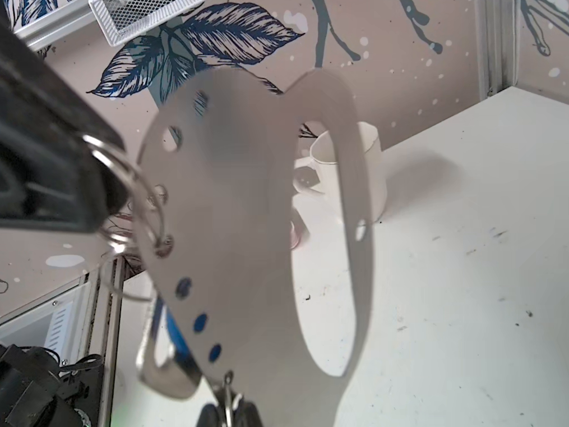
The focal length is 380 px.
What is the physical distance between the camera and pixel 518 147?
0.552 meters

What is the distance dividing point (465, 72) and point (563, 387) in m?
0.518

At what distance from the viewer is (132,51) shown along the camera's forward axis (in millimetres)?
521

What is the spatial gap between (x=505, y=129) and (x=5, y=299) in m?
0.874

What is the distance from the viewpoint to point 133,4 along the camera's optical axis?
454mm

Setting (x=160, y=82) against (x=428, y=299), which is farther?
(x=160, y=82)

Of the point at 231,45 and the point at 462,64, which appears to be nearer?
the point at 231,45

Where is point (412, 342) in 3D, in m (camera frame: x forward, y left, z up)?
(0.395, -0.120, -0.117)

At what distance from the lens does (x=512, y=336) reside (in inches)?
14.74

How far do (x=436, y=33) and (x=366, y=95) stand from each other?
0.450 ft

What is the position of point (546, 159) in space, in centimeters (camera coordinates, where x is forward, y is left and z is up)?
(52.0, -31.6, 6.4)

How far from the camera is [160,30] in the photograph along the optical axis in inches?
20.51

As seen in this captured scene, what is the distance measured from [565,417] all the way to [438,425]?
87 mm

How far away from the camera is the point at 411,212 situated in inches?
20.67

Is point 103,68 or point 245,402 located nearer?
point 245,402

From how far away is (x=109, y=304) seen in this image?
585 millimetres

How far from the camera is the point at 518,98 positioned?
0.629 meters

